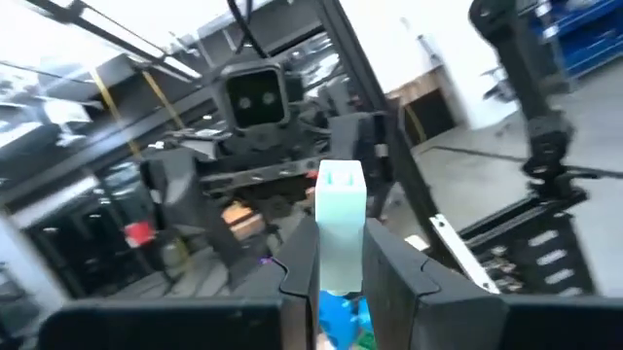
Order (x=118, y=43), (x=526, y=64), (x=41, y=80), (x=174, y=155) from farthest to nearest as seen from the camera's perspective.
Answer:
1. (x=41, y=80)
2. (x=118, y=43)
3. (x=526, y=64)
4. (x=174, y=155)

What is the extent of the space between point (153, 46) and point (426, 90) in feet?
10.419

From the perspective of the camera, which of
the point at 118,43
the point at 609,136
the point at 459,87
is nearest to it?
the point at 118,43

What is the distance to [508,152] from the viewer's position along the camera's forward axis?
3099 millimetres

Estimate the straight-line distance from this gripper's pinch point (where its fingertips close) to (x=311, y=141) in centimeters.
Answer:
14.5

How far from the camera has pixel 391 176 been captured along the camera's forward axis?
0.763 ft

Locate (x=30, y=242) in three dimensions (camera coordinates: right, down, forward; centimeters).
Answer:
(-373.1, 85.2, 411.2)

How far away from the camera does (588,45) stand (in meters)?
3.681

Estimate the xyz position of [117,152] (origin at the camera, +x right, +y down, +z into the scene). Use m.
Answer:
(-2.548, -0.337, 4.062)

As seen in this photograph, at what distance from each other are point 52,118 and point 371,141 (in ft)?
14.490

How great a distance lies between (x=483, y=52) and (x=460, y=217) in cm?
209.7

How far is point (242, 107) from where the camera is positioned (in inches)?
9.24

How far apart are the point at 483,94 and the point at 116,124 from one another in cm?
452.7

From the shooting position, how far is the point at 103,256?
4303 mm

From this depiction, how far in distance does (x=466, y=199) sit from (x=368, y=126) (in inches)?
107.18

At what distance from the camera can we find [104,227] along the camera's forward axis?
13.872 ft

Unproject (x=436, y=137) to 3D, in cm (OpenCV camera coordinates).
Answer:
(174.3, -57.5, 445.8)

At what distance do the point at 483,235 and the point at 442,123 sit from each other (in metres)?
4.102

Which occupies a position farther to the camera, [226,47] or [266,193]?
[226,47]

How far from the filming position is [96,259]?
4302 mm

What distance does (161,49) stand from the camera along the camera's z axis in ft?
8.639

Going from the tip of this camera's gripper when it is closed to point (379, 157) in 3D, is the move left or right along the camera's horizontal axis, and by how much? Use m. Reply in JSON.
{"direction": "right", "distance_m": 0.036}

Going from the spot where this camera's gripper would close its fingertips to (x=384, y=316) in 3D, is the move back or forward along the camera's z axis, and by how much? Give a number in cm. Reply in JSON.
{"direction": "back", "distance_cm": 3.4}

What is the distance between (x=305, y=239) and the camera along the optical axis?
8.5 centimetres

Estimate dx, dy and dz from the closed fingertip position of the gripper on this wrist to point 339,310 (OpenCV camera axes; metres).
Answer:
(0.032, 0.198, 0.404)

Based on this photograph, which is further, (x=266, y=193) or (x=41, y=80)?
(x=41, y=80)

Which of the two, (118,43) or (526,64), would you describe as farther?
(118,43)
